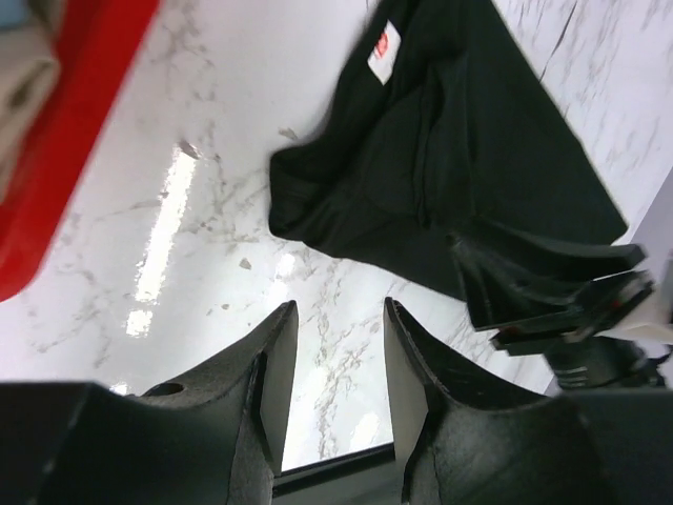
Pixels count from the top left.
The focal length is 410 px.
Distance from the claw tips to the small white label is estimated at 20.1 cm.
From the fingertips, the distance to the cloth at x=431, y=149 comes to 22.9 cm.
